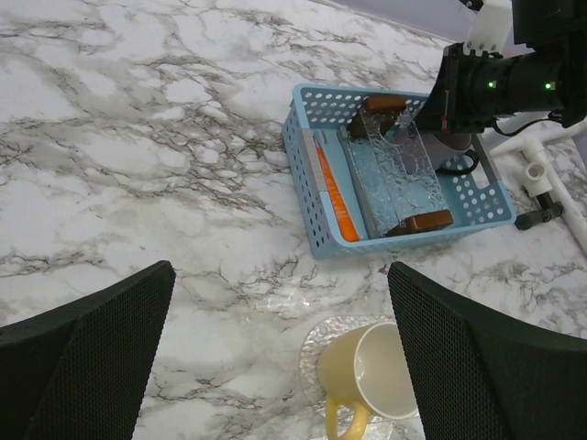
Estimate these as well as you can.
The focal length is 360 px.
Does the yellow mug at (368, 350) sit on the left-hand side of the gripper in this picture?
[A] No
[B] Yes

[A] No

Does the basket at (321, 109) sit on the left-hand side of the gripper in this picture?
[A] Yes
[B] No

[B] No

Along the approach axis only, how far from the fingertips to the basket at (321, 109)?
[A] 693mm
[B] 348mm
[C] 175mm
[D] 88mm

[B] 348mm

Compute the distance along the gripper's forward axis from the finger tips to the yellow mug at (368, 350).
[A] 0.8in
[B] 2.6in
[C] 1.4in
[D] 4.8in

[B] 2.6in

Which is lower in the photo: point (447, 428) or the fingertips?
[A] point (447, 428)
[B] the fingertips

[A] point (447, 428)

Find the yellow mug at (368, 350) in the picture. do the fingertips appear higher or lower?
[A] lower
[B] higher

[B] higher

